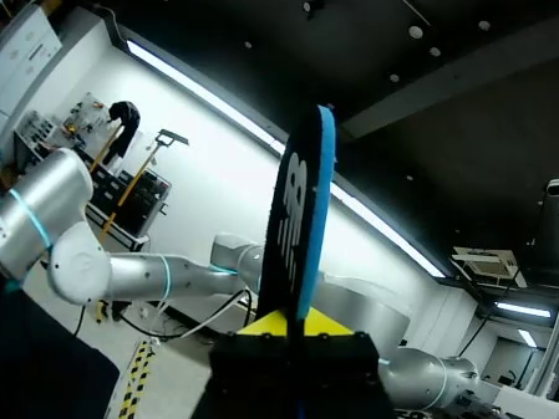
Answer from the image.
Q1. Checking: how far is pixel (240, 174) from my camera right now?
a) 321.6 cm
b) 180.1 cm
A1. a)

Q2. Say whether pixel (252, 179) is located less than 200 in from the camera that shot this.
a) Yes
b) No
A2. a)

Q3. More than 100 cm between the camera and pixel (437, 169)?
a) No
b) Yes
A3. b)

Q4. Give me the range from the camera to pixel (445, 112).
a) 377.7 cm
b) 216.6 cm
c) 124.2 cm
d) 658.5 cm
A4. b)

